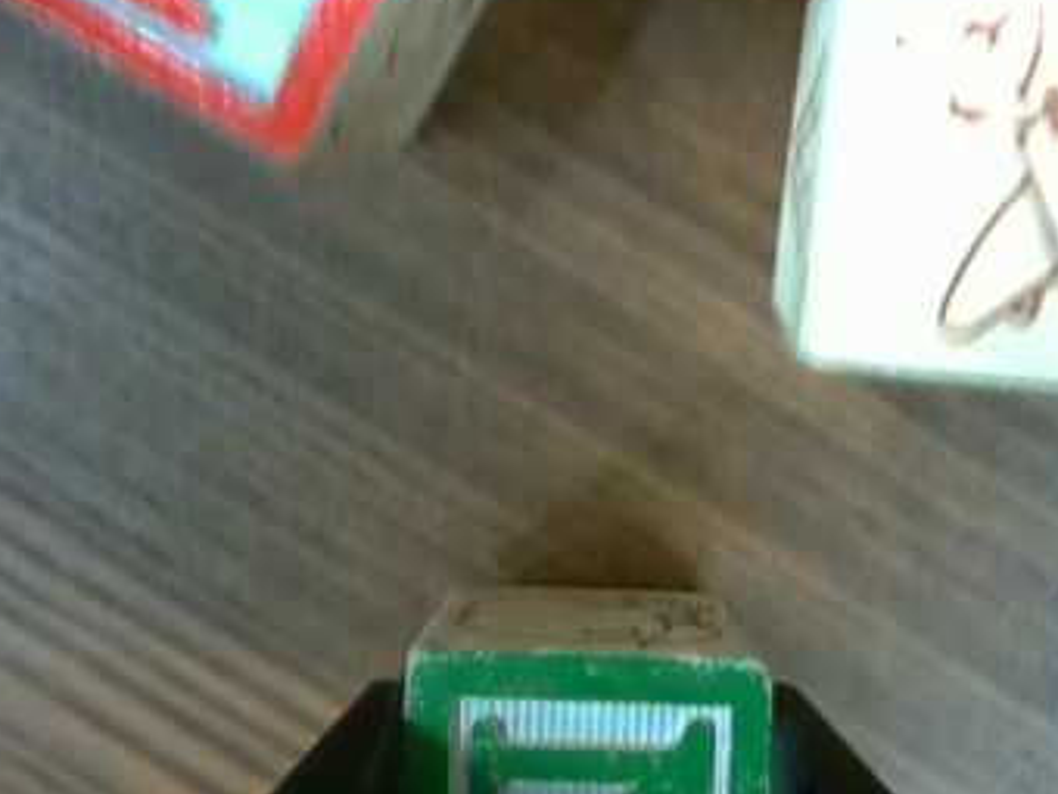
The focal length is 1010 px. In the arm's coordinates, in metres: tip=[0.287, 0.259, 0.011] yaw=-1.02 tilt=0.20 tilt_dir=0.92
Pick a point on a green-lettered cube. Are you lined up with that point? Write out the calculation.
Green-lettered cube: at (586, 692)
Where the gripper would land: (585, 731)
Error right in the image ≈ 0.001 m
Error up in the image ≈ 0.013 m
Image right, in the arm's axes = (cos(yaw), sin(yaw)) = (cos(-1.02), sin(-1.02)) = (0.523, -0.852)
Image up, in the arm's axes = (-sin(yaw), cos(yaw)) = (0.852, 0.523)
Move = error right × image right + error up × image up = 0.001 × (0.523, -0.852) + 0.013 × (0.852, 0.523) = (0.012, 0.006) m
New position = tip + move = (0.287, 0.259) + (0.012, 0.006) = (0.299, 0.265) m
Length of the move = √(0.012² + 0.006²) = 0.013 m
Lined up (within 0.02 m)? 0.013 < 0.02, so yes
